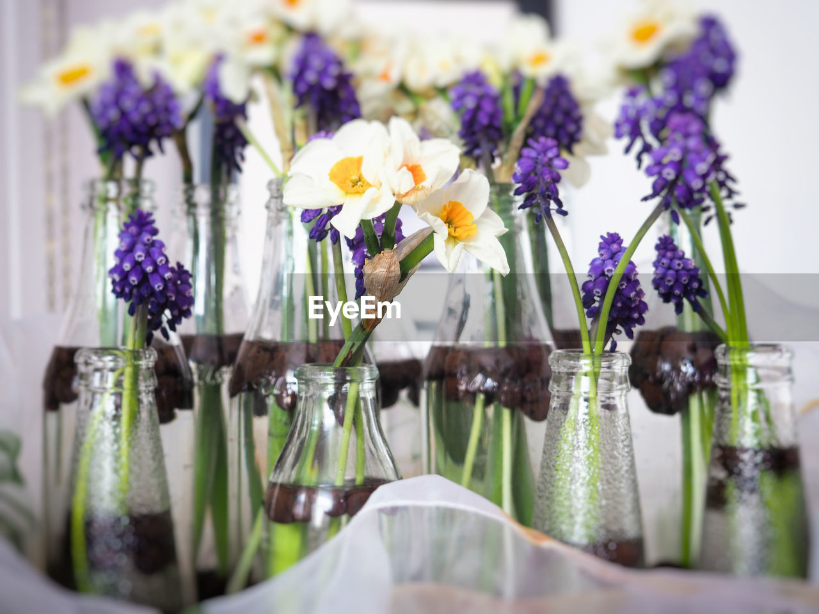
**Along the viewing direction, how far away is the clear glass bottle near (x=210, y=373)?**
46.8 cm.

**Depth estimate for the purple grape hyacinth near (x=151, y=276), please.**
39.6 cm.

**Depth estimate for the green flower stem near (x=82, y=501), please.**
37.5 cm.

**How far off is the white narcissus flower near (x=343, y=175) from whoever took this picture?**
37.7 cm.

**which one is more distant the spot at (x=254, y=68) or the spot at (x=267, y=451)**
The spot at (x=254, y=68).

**Tell me if the spot at (x=316, y=70) is nearer to the camera than 33 cm. True or false?**
False.

**Distance, the purple grape hyacinth near (x=151, y=276) to the clear glass bottle near (x=210, y=373)?**
8.5 cm.

**What depth does the camera see the spot at (x=201, y=425) at?**
45.5 cm.

